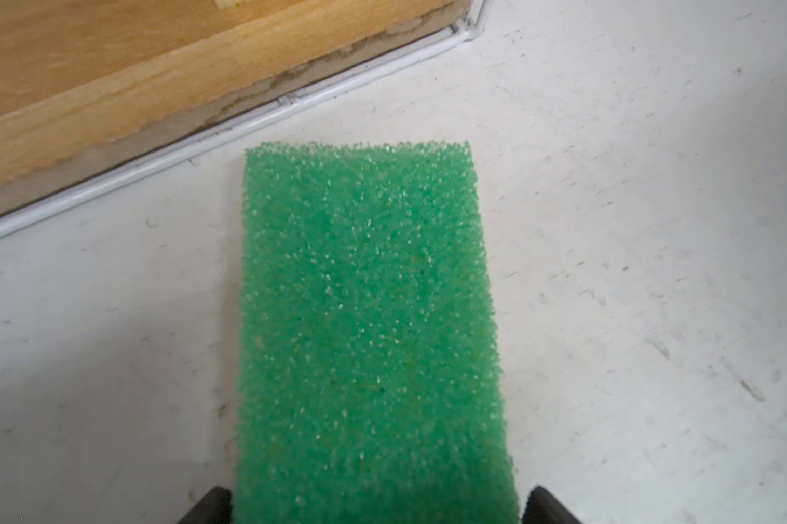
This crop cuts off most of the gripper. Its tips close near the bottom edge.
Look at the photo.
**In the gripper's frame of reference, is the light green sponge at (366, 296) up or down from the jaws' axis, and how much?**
up by 0.046m

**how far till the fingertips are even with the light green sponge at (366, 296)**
about 0.026m

